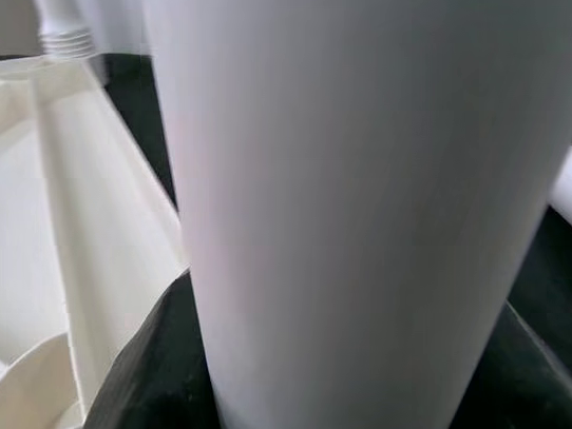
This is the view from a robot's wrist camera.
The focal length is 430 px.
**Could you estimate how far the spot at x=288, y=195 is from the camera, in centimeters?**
about 4.6 cm

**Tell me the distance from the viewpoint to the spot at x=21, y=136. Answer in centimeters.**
about 31.3 cm

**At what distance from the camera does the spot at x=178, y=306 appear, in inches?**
about 2.6 in

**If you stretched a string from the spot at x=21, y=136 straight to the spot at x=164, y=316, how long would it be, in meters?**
about 0.315 m

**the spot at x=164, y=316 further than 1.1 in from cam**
yes

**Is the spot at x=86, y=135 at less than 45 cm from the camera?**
yes

